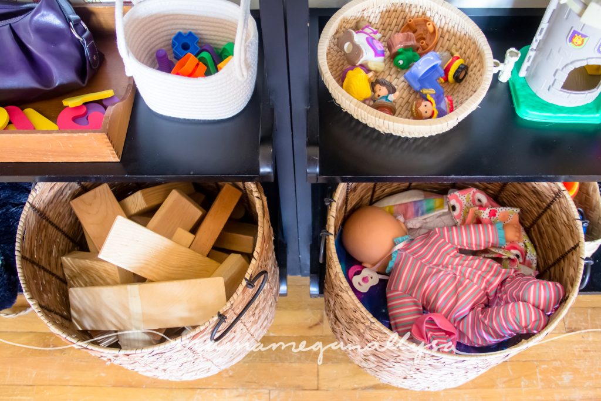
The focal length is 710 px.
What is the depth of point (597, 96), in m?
0.915
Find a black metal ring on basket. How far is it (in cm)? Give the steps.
Pixel: (244, 310)
Edge pixels: (213, 341), (267, 272)
Size in the image = sqrt((267 - 213)^2 + (341 - 272)^2) = 88 px
Real size ≈ 11.5 cm
Depth = focal length * real size / size in the image = 710 * 11.5 / 88 = 92.8 cm
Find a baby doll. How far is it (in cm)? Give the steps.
Pixel: (450, 280)
Edge pixels: (344, 236), (547, 320)
Size in the image = sqrt((547 - 344)^2 + (320 - 236)^2) = 220 px
Real size ≈ 32.8 cm
Depth = focal length * real size / size in the image = 710 * 32.8 / 220 = 105.9 cm
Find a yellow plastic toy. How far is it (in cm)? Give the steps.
Pixel: (88, 98)
Edge pixels: (63, 103), (114, 92)
Size in the image = sqrt((114 - 63)^2 + (103 - 92)^2) = 52 px
Real size ≈ 6.8 cm
Depth = focal length * real size / size in the image = 710 * 6.8 / 52 = 92.8 cm
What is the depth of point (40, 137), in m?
0.851
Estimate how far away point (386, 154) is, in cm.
89.2
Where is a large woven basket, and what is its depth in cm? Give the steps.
Pixel: (164, 357)
Edge pixels: (16, 246), (267, 327)
Size in the image = sqrt((267 - 16)^2 + (327 - 246)^2) = 264 px
Real size ≈ 37.9 cm
Depth = focal length * real size / size in the image = 710 * 37.9 / 264 = 101.9 cm
